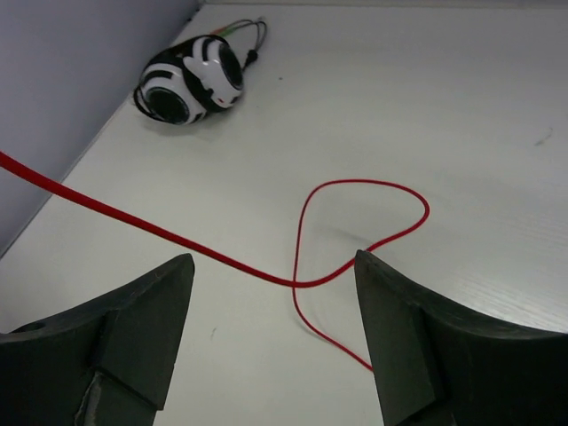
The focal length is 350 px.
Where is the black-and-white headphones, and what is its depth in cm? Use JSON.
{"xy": [192, 80], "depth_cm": 46.2}
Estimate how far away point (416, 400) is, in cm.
8.1
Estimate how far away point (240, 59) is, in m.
0.58
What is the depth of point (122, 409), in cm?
8.5
